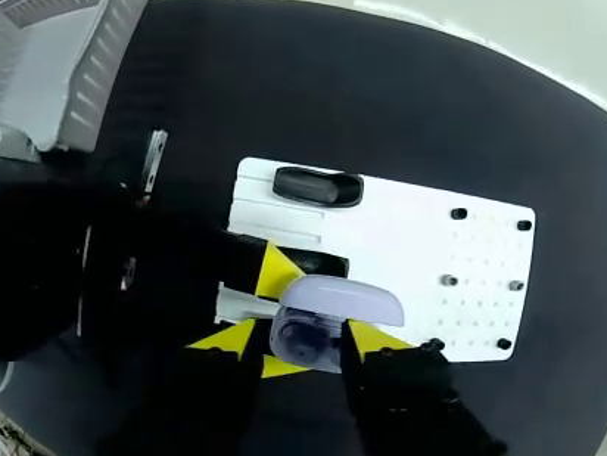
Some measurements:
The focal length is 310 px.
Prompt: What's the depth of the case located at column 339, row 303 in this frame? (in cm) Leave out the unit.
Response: 10.7

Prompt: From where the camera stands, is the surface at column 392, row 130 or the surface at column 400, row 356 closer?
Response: surface at column 400, row 356

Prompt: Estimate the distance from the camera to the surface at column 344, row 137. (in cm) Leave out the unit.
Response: 26.7

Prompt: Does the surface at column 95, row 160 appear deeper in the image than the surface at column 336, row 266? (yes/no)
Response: yes

